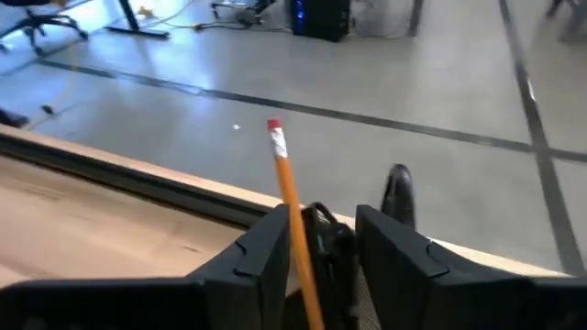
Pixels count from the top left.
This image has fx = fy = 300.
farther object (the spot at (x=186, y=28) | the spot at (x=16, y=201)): The spot at (x=186, y=28)
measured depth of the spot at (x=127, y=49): 8.9 feet
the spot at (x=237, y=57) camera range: 8.3 feet
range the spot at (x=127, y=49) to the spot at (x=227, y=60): 3.3 feet
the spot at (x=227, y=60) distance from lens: 8.2 feet
